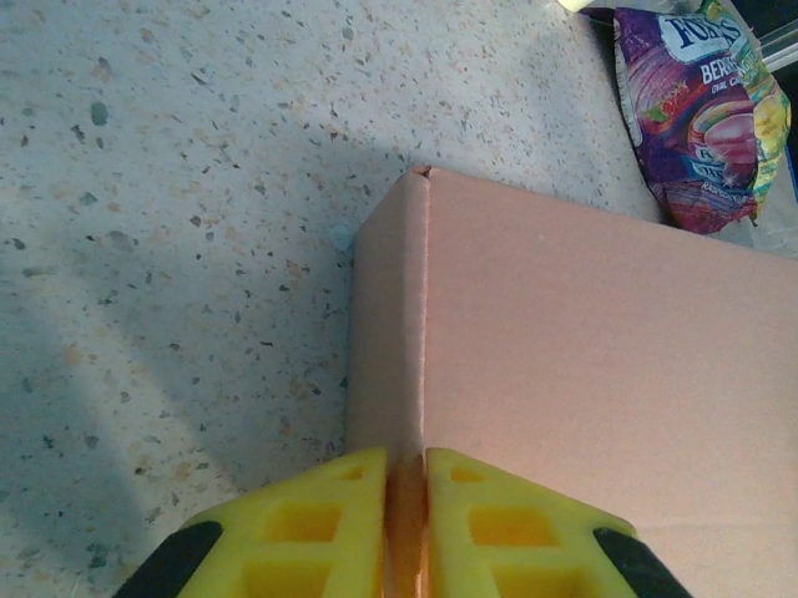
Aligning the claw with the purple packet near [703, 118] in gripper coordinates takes 0.180 m right and 0.037 m up.
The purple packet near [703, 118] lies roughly 0.307 m from the fingertips.
